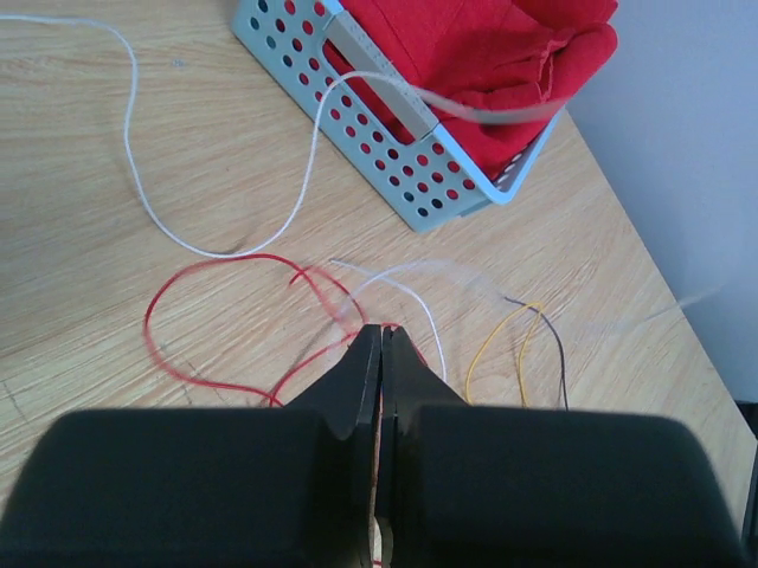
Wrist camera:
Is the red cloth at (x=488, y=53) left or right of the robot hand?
Right
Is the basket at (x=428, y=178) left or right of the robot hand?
Right
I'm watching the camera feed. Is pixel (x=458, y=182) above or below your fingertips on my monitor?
Above
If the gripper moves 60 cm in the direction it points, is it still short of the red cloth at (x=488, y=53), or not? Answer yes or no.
No
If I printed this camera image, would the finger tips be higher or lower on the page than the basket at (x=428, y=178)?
Lower
